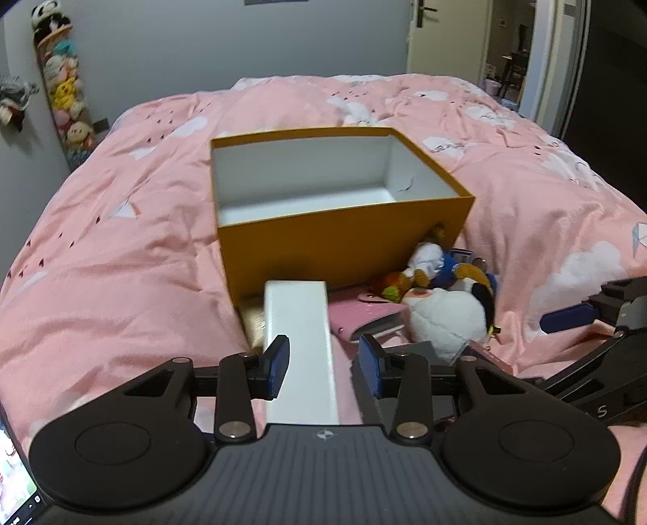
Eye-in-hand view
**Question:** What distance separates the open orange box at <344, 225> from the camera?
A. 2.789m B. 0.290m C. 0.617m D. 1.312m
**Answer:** B.

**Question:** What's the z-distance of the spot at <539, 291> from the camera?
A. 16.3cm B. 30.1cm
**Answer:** B.

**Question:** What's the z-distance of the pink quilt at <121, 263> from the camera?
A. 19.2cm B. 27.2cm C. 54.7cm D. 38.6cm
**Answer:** B.

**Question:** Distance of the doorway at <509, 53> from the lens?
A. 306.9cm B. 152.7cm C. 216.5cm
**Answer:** A.

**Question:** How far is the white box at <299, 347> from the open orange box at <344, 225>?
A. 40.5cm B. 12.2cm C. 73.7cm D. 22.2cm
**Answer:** B.

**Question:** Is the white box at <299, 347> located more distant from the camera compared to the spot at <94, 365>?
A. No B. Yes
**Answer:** B.

